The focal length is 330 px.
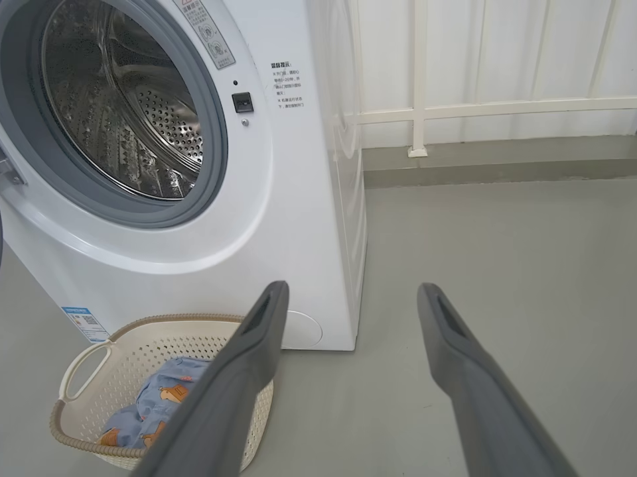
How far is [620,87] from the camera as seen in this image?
930mm

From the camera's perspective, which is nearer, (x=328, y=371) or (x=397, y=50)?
(x=328, y=371)

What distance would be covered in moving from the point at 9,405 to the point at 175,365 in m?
0.35

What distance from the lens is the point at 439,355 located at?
0.08m

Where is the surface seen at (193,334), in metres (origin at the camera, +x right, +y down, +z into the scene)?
(-0.214, 0.164, 0.574)

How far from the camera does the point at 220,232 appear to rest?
1.594 ft

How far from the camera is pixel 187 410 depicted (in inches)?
2.46

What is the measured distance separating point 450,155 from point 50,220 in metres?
1.09

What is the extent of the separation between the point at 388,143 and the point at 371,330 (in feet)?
2.52

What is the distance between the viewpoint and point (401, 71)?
102.3 cm

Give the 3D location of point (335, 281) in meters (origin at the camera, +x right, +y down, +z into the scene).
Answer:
(0.024, 0.063, 0.476)

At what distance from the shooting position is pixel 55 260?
1.843 ft

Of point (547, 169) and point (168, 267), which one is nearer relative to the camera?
point (168, 267)

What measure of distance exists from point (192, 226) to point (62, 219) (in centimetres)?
21.5

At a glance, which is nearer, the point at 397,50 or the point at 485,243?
the point at 485,243

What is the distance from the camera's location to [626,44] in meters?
0.87

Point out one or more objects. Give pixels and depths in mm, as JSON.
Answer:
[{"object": "white railing", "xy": [515, 105], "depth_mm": 992}, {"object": "low kerb", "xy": [549, 165], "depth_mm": 977}]

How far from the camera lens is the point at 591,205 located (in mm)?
852
